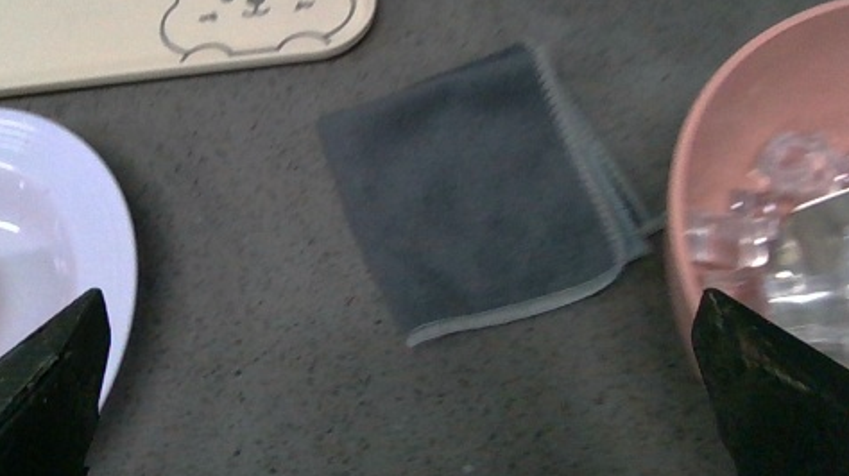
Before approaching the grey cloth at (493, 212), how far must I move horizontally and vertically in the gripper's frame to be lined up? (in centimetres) right 6.6, down 11.9
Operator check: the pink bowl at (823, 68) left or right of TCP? right
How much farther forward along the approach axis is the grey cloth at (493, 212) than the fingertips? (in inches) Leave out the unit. 7.5
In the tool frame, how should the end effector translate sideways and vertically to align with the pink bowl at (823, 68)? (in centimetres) right 17.8, down 3.8
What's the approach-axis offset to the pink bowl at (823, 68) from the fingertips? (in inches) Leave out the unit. 6.8
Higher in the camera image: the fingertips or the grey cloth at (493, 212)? the grey cloth at (493, 212)
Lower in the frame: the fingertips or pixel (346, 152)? the fingertips
